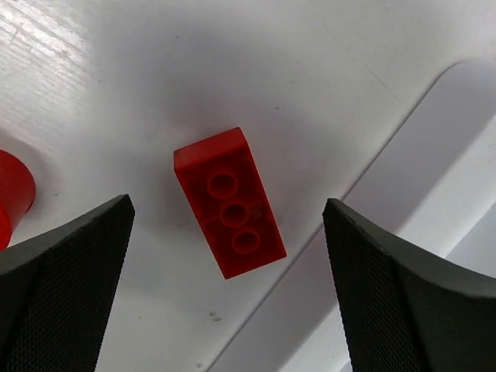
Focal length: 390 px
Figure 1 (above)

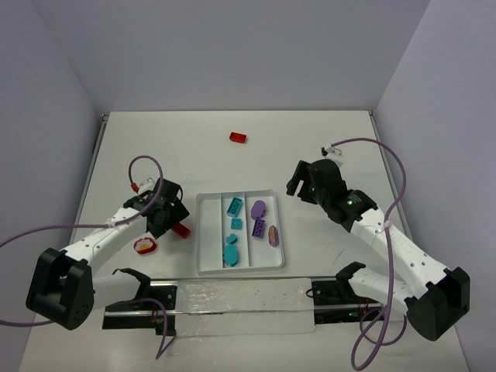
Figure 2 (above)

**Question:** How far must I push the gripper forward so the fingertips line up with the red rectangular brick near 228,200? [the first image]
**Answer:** 0.009 m

